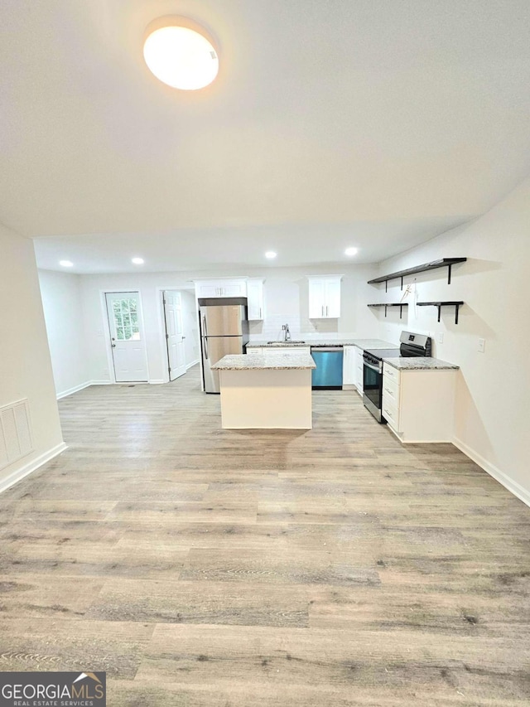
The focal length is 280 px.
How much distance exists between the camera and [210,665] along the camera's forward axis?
1.24 meters

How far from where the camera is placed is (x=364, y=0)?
1.22 metres

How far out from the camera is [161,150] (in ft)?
6.48

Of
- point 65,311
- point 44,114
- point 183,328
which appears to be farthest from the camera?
point 183,328

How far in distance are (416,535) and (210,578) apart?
1404mm

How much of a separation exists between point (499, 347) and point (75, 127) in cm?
366

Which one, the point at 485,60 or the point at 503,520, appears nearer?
the point at 485,60

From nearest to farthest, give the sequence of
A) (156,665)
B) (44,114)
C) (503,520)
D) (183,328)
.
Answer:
(156,665) → (44,114) → (503,520) → (183,328)

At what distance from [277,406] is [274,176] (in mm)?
2593

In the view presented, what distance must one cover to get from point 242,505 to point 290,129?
2776mm

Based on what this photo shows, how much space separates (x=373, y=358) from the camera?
3.98 metres

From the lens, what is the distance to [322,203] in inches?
97.0

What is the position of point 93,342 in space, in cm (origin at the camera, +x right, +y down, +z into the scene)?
(-393, -25, 634)

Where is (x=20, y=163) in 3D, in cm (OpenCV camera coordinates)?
(-177, -137, 201)

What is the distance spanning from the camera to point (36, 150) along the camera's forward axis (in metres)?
1.92

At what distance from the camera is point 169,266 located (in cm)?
542

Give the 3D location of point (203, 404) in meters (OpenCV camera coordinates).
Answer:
(-1.08, 0.90, 4.85)

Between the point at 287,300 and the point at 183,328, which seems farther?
the point at 183,328

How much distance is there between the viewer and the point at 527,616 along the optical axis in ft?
4.58

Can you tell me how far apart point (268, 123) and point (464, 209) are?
1935mm

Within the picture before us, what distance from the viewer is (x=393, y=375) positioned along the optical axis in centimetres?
334

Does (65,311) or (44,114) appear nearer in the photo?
(44,114)

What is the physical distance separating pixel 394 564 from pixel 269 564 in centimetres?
77
